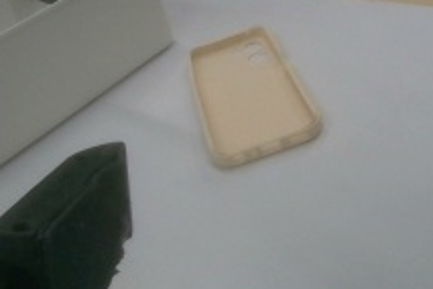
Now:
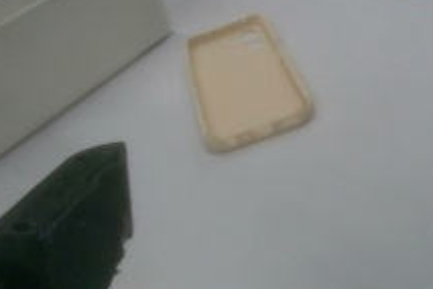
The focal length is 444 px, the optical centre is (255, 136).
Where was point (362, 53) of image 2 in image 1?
[369, 68]
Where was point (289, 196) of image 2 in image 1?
[299, 214]
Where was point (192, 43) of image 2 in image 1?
[194, 54]
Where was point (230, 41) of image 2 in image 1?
[234, 53]
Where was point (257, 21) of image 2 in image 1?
[260, 33]
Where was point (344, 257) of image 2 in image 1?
[358, 279]
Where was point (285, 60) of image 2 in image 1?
[291, 73]
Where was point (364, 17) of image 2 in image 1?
[369, 31]
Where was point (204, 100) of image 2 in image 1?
[208, 114]
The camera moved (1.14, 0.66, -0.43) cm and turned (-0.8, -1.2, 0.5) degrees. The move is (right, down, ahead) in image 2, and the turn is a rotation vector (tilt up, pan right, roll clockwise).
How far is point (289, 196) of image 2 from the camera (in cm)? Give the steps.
Match in image 1: (299, 214)
Lens distortion: small
With the camera's turn undone = (299, 214) rotated by (0.8, 1.2, -0.5) degrees = (309, 207)
Parallax in x = 309 - 289 = 20 px
Pixels from centre = 309 - 255 = 54 px
Depth = (focal length * move right - pixels from centre * move ahead) / parallax = (444 * 1.14 - 54 * (-0.43)) / 20 = (506.16 - (-23.22)) / 20 = 529.38 / 20 = 26.5 cm
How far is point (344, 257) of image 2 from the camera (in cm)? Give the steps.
Match in image 1: (358, 279)
Lens distortion: small
With the camera's turn undone = (358, 279) rotated by (0.8, 1.2, -0.5) degrees = (369, 272)
Parallax in x = 369 - 344 = 25 px
Pixels from centre = 369 - 255 = 114 px
Depth = (focal length * move right - pixels from centre * move ahead) / parallax = (444 * 1.14 - 114 * (-0.43)) / 25 = (506.16 - (-49.02)) / 25 = 555.18 / 25 = 22.2 cm
